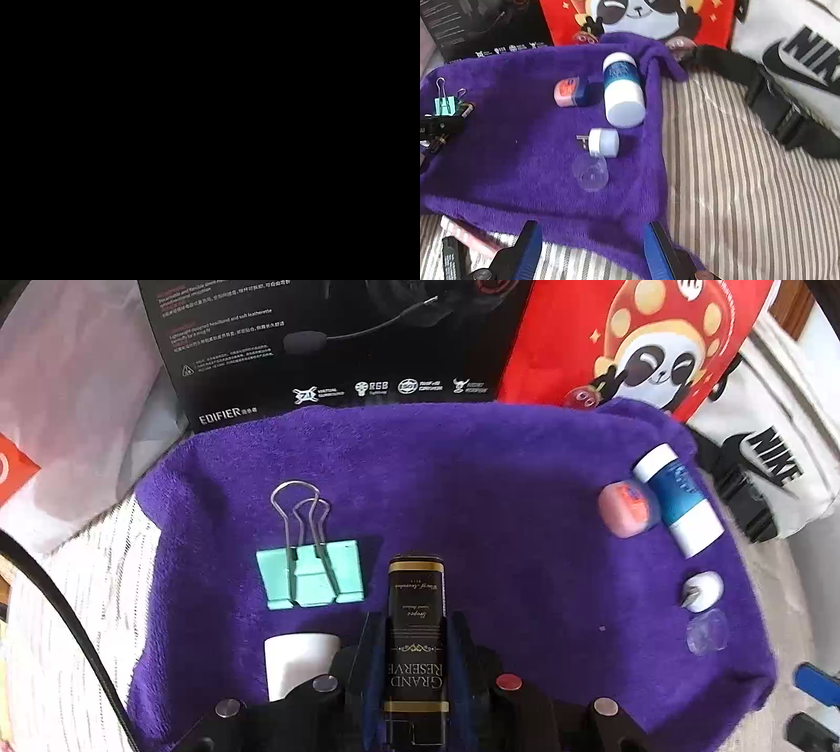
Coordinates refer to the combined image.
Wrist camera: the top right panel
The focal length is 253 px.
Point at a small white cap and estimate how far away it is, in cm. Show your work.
Position in the image: (603, 142)
Edge pixels: (587, 143), (619, 143)
Apparent span = 619 - 587 = 32 px
Physical span ≈ 2.5 cm
Depth = focal length · physical span / apparent span = 253 · 2.5 / 32 = 19.8 cm
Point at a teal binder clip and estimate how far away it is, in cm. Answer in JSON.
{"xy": [443, 106], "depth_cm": 29.1}
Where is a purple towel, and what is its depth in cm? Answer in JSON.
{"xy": [523, 171], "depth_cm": 22.6}
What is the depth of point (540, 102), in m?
0.27
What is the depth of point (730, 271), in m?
0.15
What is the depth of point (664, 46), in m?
0.23
